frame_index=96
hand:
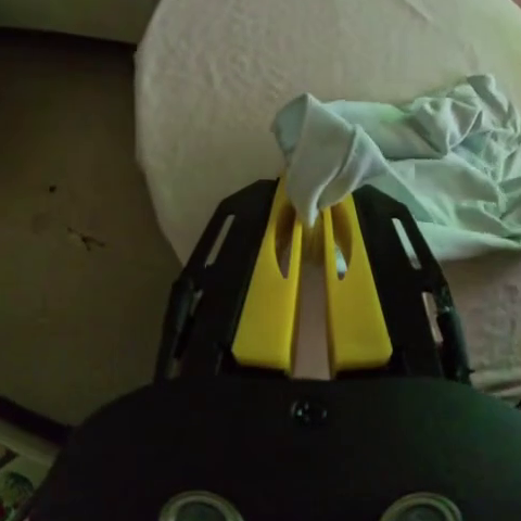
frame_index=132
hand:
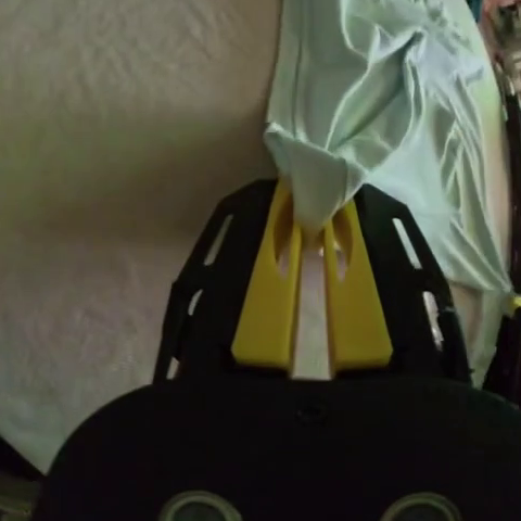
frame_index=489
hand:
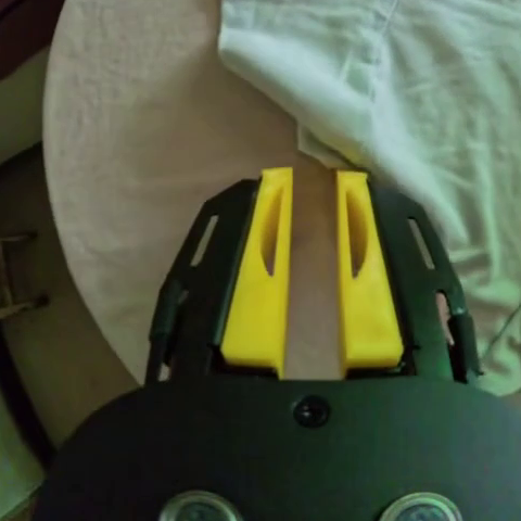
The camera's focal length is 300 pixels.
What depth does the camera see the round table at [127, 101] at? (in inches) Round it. 7
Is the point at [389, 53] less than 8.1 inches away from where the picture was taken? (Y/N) Y
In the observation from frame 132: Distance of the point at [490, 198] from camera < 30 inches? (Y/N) Y
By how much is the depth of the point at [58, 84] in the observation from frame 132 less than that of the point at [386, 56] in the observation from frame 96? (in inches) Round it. 8
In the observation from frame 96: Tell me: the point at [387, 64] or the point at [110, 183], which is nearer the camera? point at [387, 64]
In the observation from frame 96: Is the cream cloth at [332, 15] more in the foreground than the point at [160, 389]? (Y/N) N
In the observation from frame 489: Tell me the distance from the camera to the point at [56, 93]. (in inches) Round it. 7
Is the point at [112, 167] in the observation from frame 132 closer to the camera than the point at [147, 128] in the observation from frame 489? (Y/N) Y
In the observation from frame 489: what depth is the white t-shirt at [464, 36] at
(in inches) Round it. 5
